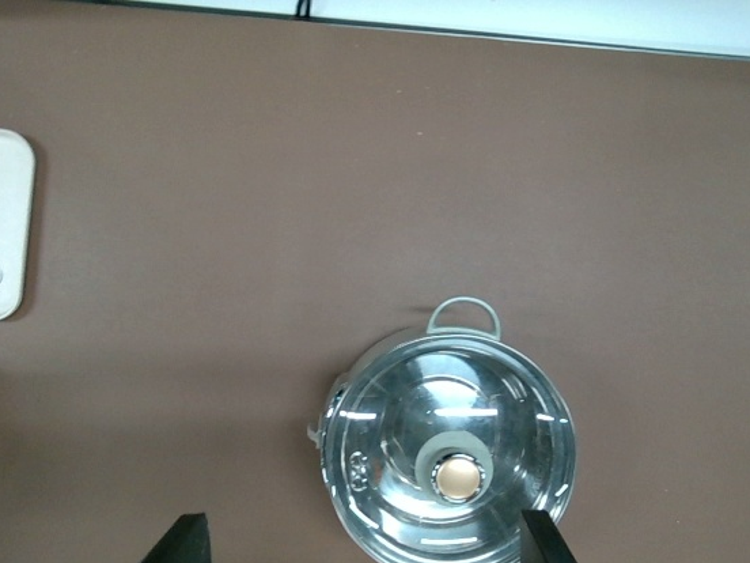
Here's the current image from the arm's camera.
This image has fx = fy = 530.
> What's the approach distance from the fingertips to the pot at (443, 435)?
12.0 in
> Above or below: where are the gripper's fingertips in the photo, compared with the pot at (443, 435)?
below
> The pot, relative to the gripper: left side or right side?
right
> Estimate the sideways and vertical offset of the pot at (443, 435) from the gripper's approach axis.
right 2.1 in, down 2.9 in
